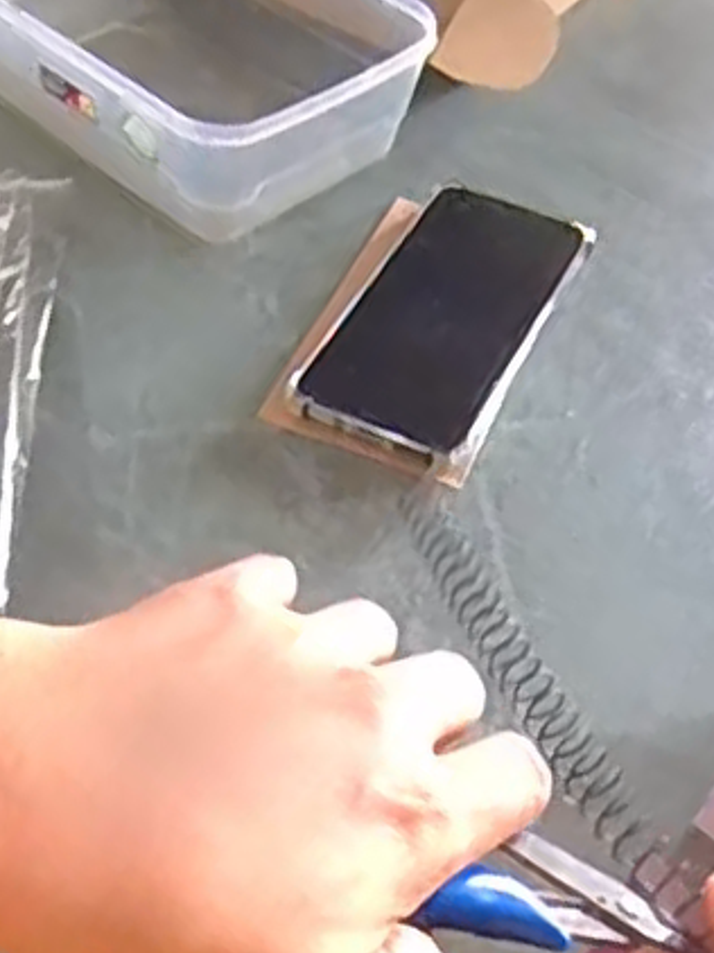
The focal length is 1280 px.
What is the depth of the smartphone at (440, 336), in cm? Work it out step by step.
Edge pixels: (505, 199), (372, 441)
Real span parallel to the image plane ≈ 12.0 cm
Span in the image = √((505 − 372)² + (441 − 199)²) = 276 px
Depth = focal length × real span / span in the image = 1280 × 12.0 / 276 = 55.7 cm
